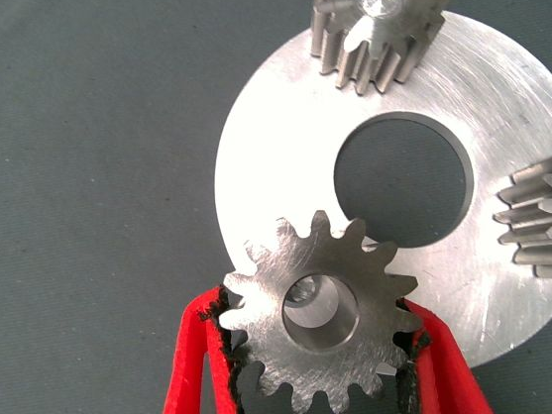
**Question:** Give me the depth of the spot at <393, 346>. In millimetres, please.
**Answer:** 75 mm

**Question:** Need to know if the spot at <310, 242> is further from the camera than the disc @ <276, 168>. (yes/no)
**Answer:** No

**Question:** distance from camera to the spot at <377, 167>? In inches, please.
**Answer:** 5.7 in

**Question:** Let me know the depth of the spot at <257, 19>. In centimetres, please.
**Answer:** 15.3 cm

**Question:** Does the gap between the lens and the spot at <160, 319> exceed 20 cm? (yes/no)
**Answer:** No

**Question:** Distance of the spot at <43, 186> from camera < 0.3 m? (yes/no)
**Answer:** Yes

